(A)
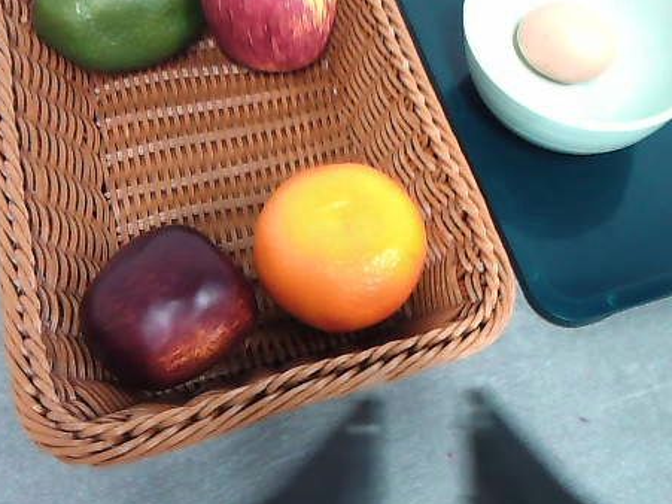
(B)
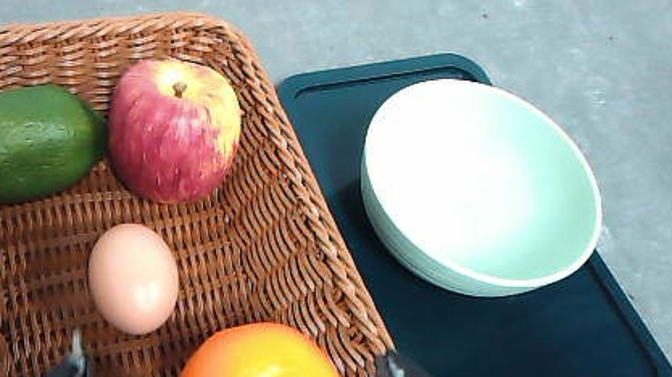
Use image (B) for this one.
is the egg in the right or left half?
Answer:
left
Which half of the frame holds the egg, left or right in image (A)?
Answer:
right
